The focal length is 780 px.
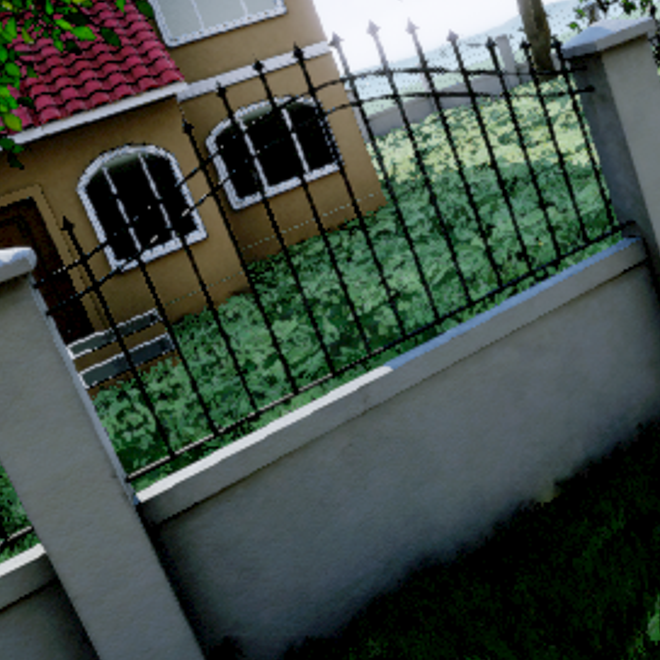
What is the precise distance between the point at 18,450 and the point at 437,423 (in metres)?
2.10

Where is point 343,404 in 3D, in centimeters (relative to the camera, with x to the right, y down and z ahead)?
(10, 37, 434)

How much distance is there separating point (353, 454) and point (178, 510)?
91cm

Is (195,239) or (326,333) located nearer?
(326,333)

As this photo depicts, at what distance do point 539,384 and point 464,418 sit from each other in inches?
20.9

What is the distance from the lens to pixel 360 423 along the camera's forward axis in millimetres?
4409

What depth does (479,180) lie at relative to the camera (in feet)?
45.0

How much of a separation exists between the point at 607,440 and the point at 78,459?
10.1 ft

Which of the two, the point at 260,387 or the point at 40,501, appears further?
the point at 260,387

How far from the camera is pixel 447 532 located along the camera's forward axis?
15.4ft

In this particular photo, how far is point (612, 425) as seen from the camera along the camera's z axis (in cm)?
493

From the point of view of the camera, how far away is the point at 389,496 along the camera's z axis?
4.54 metres

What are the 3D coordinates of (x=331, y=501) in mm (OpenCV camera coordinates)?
(43, 886, 4442)

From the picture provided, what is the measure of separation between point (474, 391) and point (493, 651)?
4.34ft

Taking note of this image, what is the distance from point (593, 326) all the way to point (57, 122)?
8.59 metres

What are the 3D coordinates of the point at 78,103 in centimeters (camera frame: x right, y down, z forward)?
(-338, -317, 1097)

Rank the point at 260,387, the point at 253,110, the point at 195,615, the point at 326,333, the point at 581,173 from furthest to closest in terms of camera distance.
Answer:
the point at 253,110 > the point at 581,173 > the point at 326,333 > the point at 260,387 > the point at 195,615

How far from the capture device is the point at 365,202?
1482 cm

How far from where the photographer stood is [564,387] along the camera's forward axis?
477 centimetres

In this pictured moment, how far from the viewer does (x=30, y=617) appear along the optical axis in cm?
411

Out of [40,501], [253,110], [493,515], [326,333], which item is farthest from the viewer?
[253,110]

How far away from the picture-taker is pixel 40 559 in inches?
159
